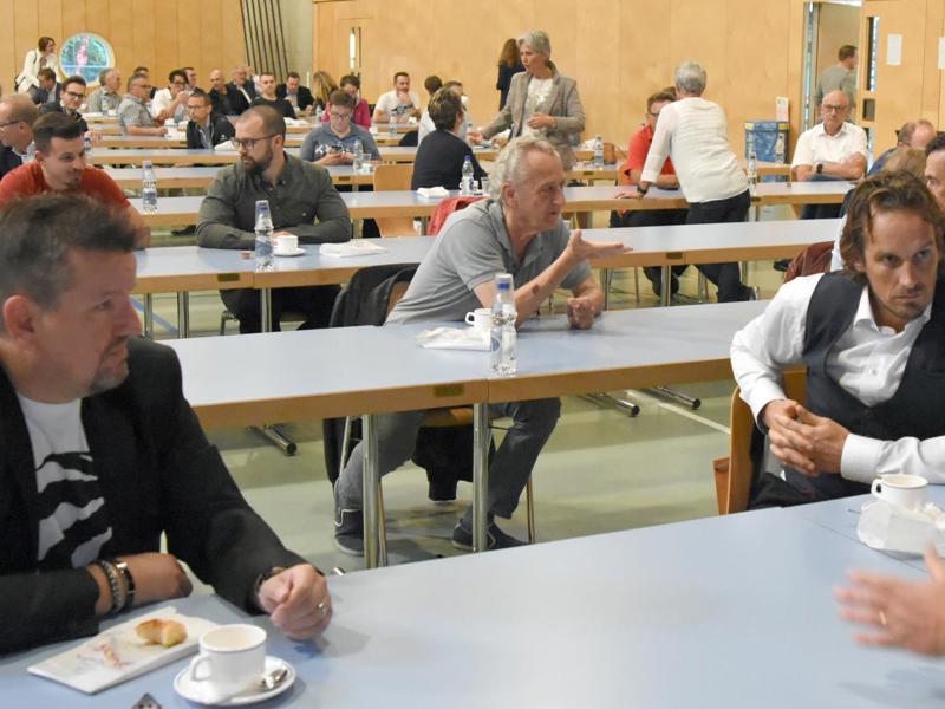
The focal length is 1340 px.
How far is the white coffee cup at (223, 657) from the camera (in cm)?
167.9
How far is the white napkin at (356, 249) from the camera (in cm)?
560.2
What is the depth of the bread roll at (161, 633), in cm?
181.4
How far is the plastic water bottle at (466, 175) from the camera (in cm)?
761.7
